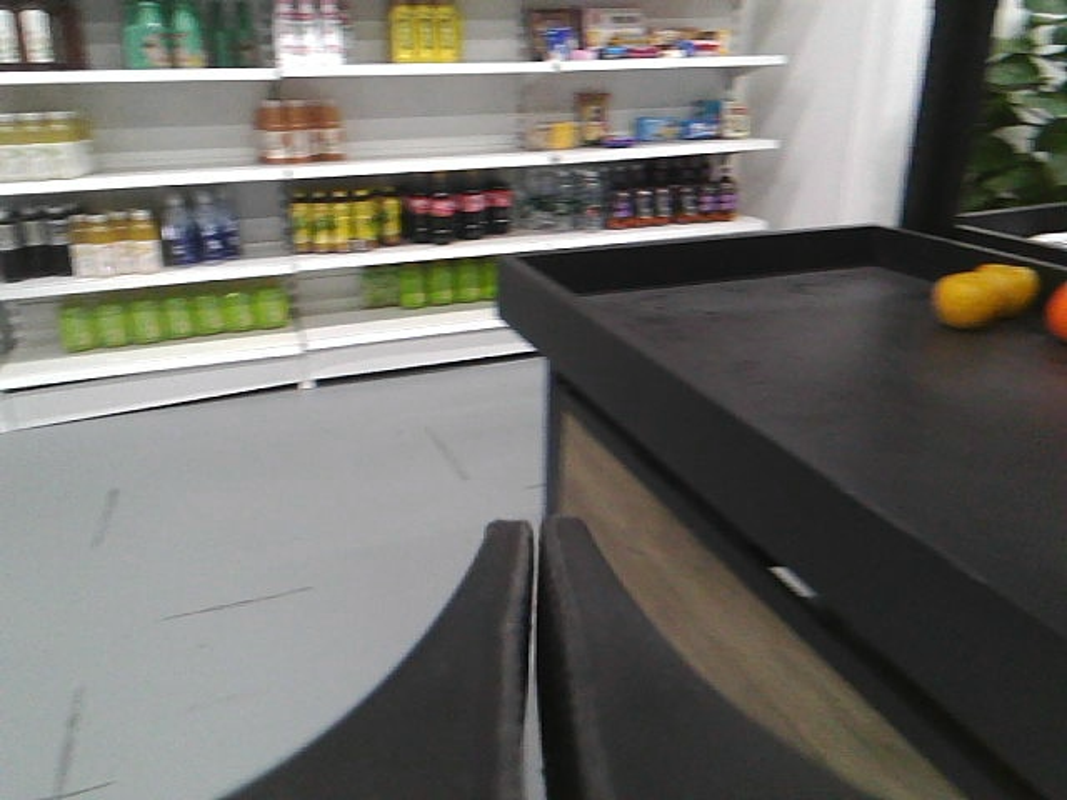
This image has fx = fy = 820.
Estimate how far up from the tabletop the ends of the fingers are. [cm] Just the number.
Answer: 28.7
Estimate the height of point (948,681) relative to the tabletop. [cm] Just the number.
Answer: 0.0
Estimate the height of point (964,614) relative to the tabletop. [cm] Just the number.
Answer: 5.3
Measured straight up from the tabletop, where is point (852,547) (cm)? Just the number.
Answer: 3.9
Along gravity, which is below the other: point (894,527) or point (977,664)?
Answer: point (977,664)
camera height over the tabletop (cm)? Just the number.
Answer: 36.0
